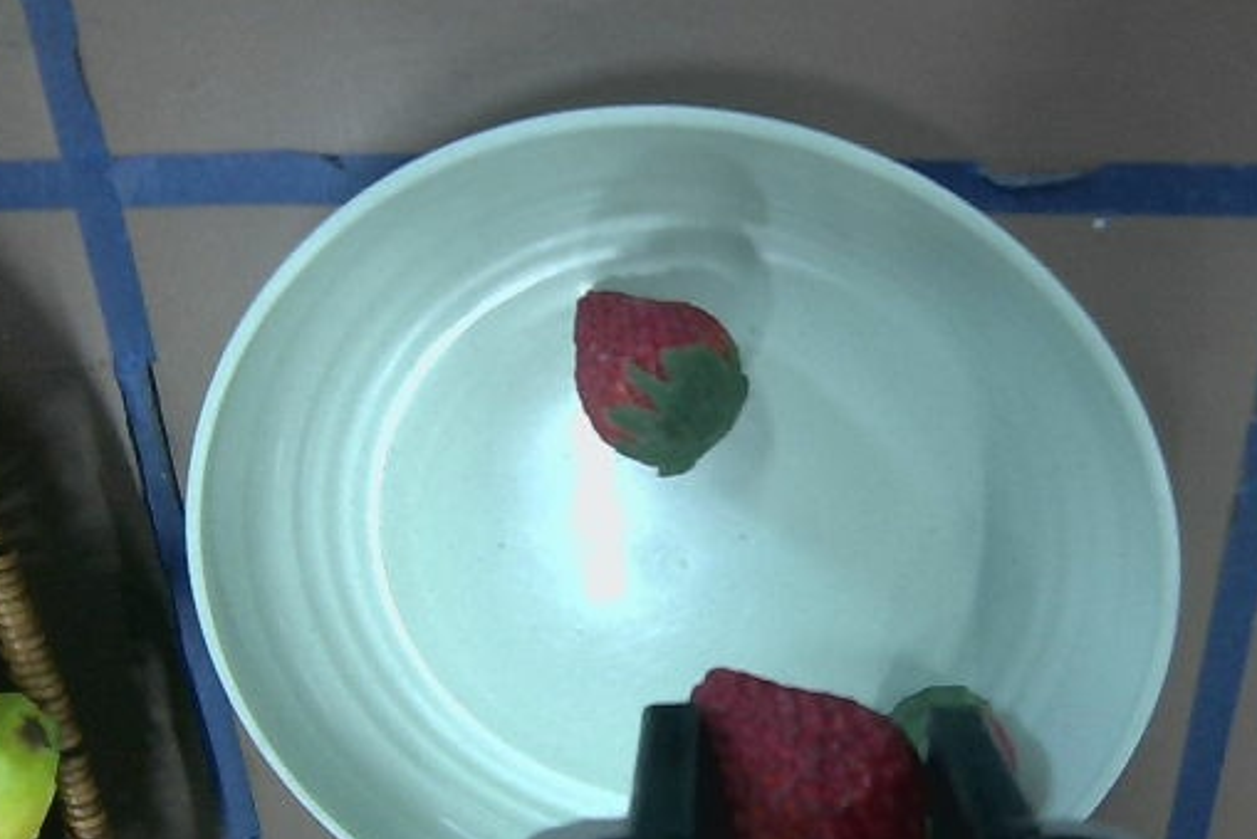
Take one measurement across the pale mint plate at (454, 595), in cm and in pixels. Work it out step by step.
True size: about 18.5 cm
Edge pixels: (191, 555), (1146, 419)
Size in pixels = sqrt((1146 - 191)^2 + (555 - 419)^2) = 965 px
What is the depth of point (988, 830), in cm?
12.2
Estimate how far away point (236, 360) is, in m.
0.213
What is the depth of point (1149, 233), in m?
0.218
